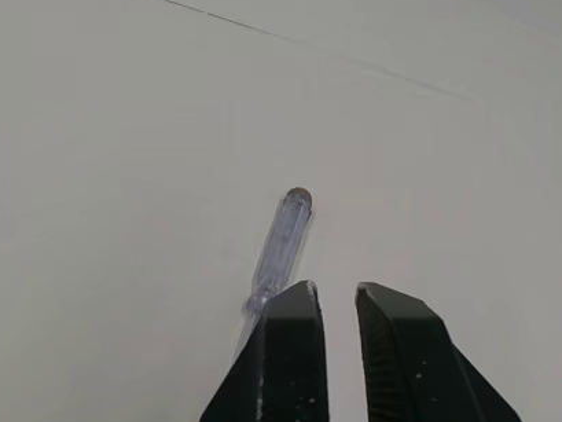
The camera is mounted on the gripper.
**Question:** which one is more distant pixel (281, 169) or pixel (286, 358)
**Answer:** pixel (281, 169)

**Question:** Let me know the depth of pixel (373, 81). Roughly is fine. Write numbers in words.
**Answer:** thirty-five centimetres

**Question:** How far back from the lens is pixel (399, 94)? Roughly is fine. Write numbers in words.
**Answer:** thirty-five centimetres

**Question:** Which is the closer of the two, pixel (197, 353) or pixel (307, 366)?
**Answer:** pixel (307, 366)

**Question:** How far away from the viewer does pixel (373, 267) sit? Roughly is fine. Write numbers in words.
**Answer:** twenty-four centimetres

**Question:** Measure the straight-line distance from pixel (307, 366) to pixel (197, 353). Roughly is fine. Write numbers in words.
**Answer:** fourteen centimetres

**Question:** Measure how far pixel (281, 169) and pixel (286, 358) are from each other. Roughly is fine. Write numbers in words.
**Answer:** twenty-one centimetres

